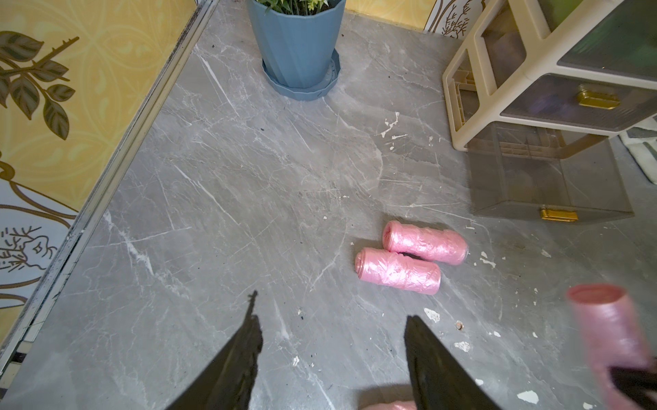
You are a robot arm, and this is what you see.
What is the distance that the fingertips are from the pink roll at x=386, y=268 in inches? Answer in a sentence.

The pink roll at x=386, y=268 is 7.6 inches away.

Required end-effector translation to the potted plant at x=295, y=26 in inches? Reply in plain English.

To get to the potted plant at x=295, y=26: 1.6 inches left, 5.4 inches up and 10.6 inches forward.

